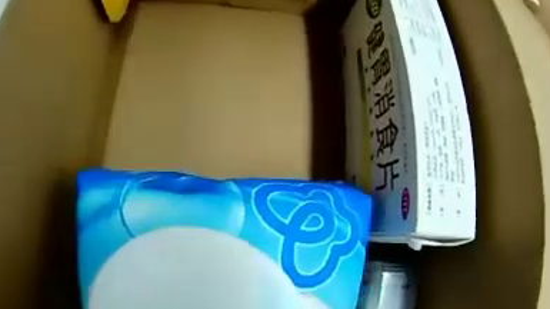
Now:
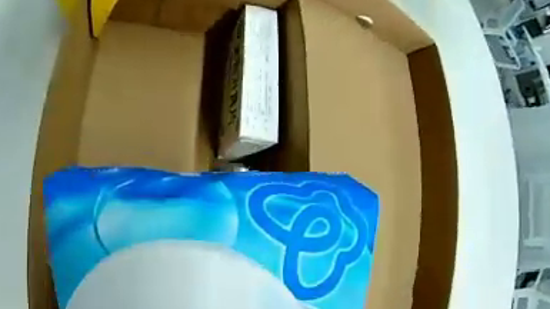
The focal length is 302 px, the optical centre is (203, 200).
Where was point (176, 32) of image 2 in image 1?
[255, 13]
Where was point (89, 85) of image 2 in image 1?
[114, 112]
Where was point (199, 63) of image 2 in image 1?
[302, 65]
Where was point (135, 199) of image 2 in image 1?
moved
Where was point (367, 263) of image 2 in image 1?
moved
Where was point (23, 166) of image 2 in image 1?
hidden
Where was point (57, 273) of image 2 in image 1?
on the gripper
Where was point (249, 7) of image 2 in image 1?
out of view
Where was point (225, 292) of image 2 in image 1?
moved
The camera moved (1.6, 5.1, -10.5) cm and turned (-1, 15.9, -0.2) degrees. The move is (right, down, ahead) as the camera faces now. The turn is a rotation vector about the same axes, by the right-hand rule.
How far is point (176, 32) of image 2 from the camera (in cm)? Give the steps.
In image 1: (255, 13)
Lens distortion: too large to triangulate
Depth by eye: about 25.0 cm
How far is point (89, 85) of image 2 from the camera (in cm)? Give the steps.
In image 1: (114, 112)
Lens distortion: too large to triangulate
Depth by eye: about 22.7 cm
